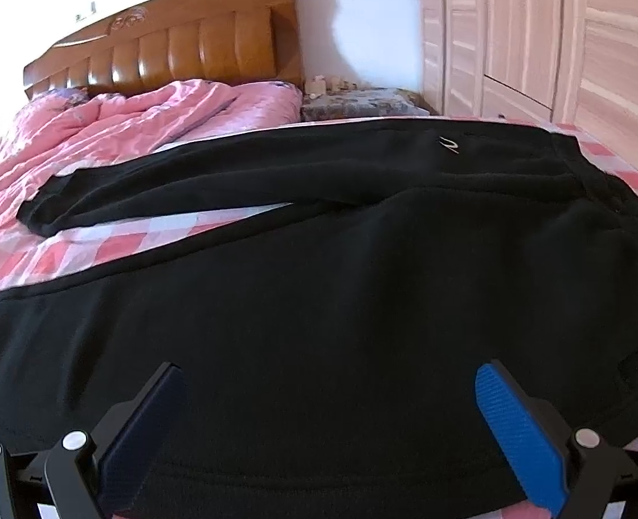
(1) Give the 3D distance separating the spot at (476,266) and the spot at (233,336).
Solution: 0.178m.
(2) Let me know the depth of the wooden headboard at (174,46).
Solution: 1.406m.
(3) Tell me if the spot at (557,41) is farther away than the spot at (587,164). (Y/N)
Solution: Y.
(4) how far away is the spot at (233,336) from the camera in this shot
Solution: 0.223m.
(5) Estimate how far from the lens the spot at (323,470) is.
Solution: 0.154m.
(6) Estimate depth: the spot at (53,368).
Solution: 0.205m.
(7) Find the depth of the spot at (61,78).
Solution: 1.449m.
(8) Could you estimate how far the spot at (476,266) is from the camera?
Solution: 0.239m.
